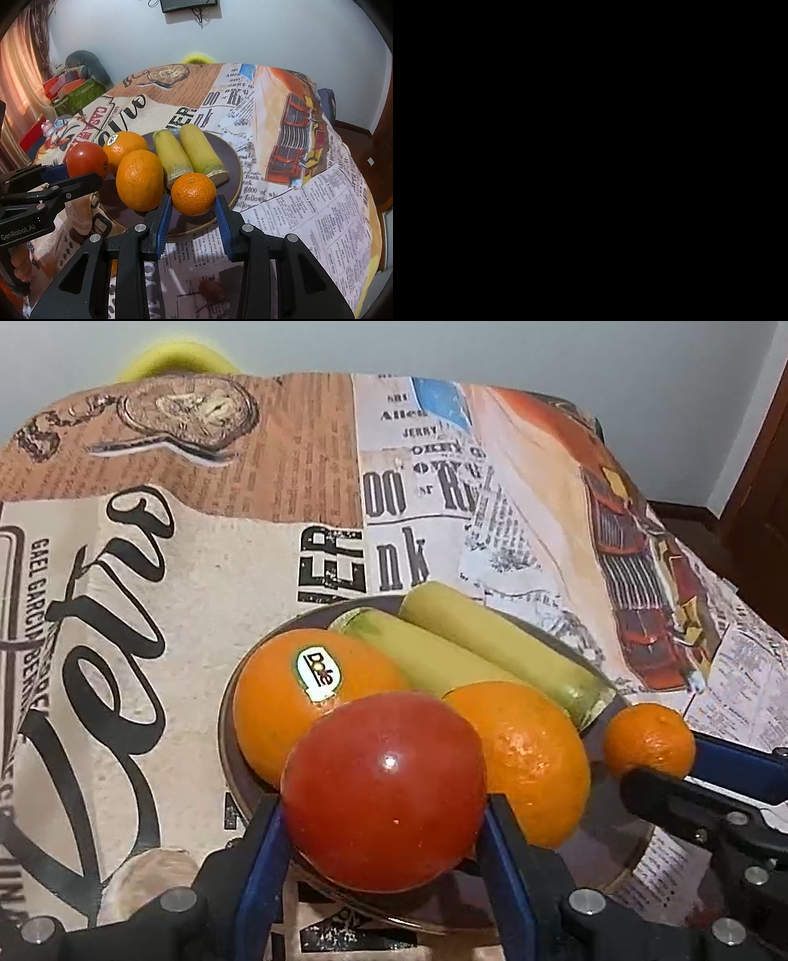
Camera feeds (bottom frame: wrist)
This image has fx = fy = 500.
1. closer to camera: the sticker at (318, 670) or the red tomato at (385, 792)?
That's the red tomato.
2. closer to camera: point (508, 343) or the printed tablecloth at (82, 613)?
That's the printed tablecloth at (82, 613).
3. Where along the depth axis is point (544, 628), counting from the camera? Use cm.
28.7 cm or so.
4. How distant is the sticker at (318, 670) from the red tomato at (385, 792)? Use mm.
Just about 65 mm.
